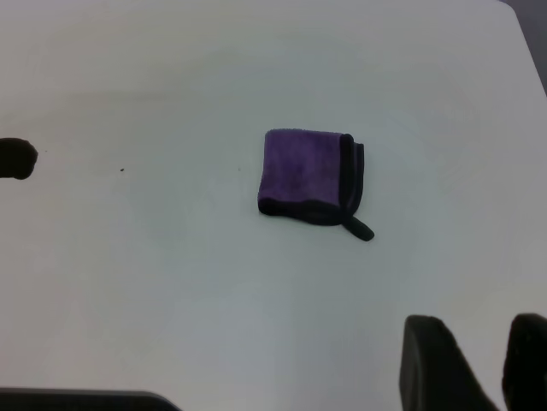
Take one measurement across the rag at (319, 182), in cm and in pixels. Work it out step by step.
True span ≈ 11.2 cm
Edges: (262, 175), (362, 188)
Span in pixels = √((362 - 262)² + (188 - 175)²) = 101 px
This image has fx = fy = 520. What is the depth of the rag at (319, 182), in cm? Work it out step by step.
Distance = focal length × true span / span in pixels = 520 × 11.2 / 101 = 57.7 cm
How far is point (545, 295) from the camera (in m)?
0.51
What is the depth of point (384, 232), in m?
0.55
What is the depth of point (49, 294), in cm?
51.0
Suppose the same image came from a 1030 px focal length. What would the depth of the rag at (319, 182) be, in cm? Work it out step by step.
Distance = focal length × true span / span in pixels = 1030 × 11.2 / 101 = 114.2 cm
